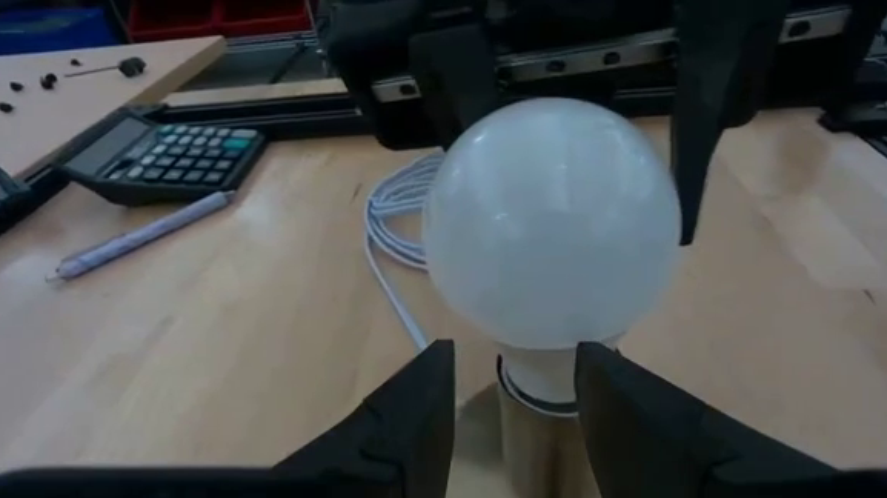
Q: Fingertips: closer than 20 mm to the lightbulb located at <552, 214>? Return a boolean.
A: false
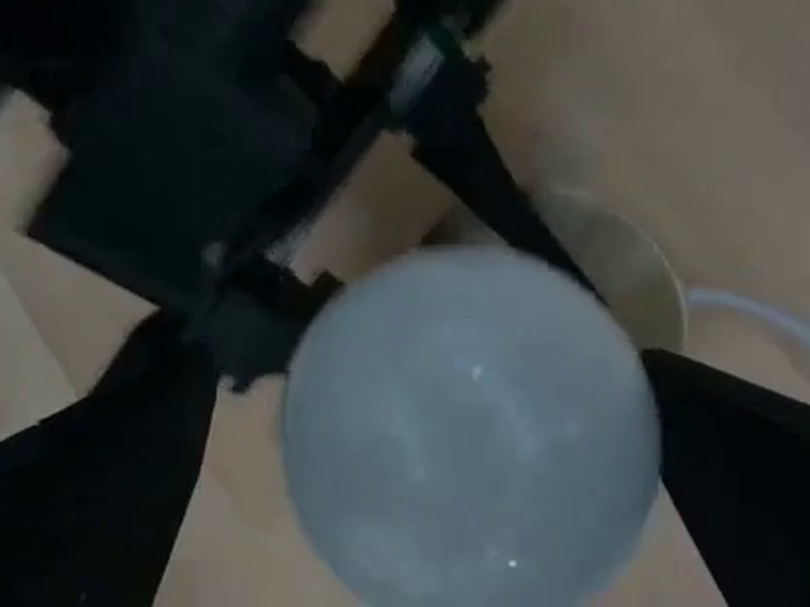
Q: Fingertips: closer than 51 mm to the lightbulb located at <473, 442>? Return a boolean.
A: true
